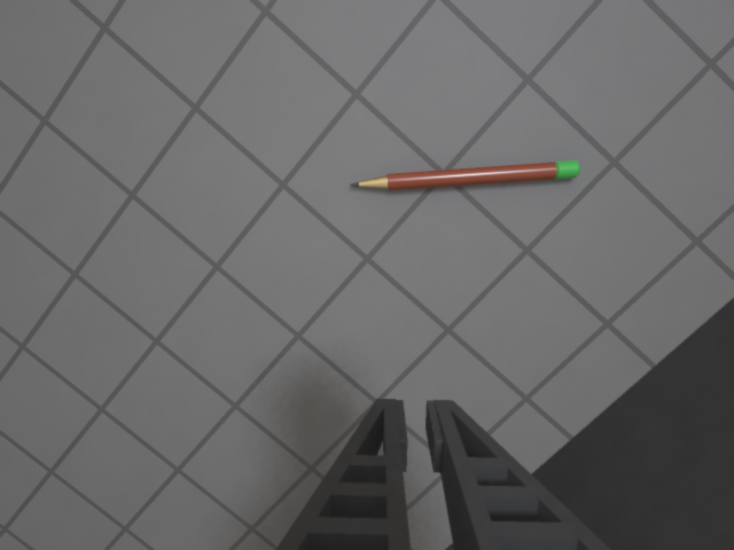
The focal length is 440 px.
The range from the camera to the pen at (474, 175) is 0.208 m.
For pixel (53, 533) versus pixel (588, 338), closer to the camera is pixel (588, 338).
From the viewpoint of this photo, pixel (275, 520) is 0.264 m away.
The straight-line distance between pixel (84, 340) and the pen at (474, 175) is 0.229 m.
Pixel (84, 340) sits 0.250 m from the camera.
